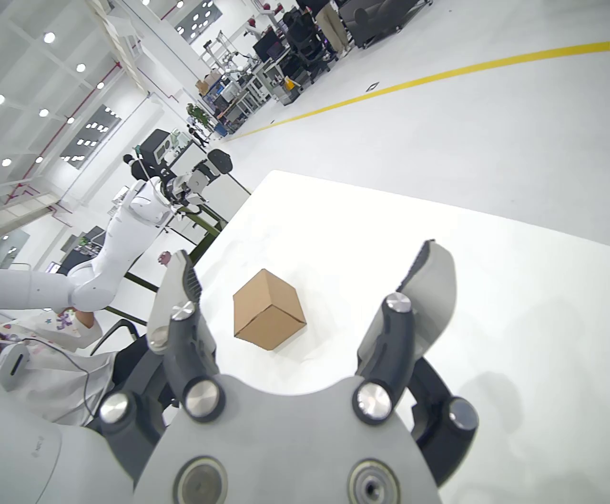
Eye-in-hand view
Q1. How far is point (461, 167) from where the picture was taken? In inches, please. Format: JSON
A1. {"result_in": 42.6}

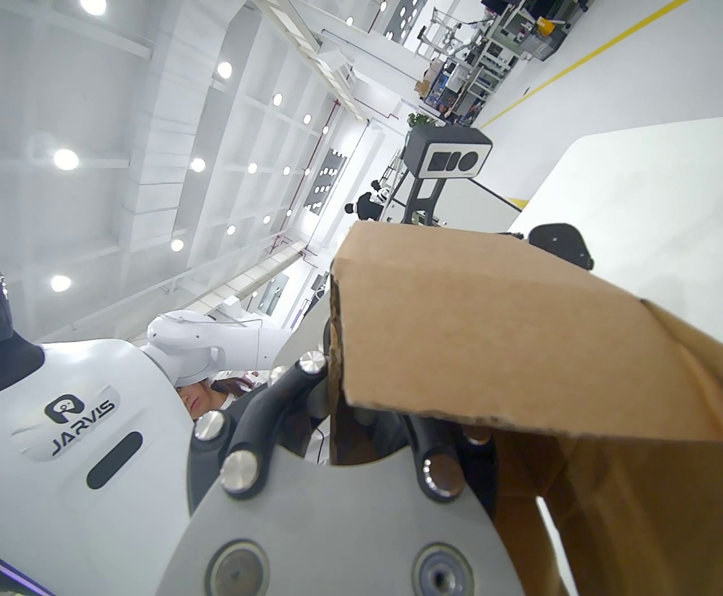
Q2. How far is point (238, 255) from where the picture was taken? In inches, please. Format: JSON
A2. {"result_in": 230.3}

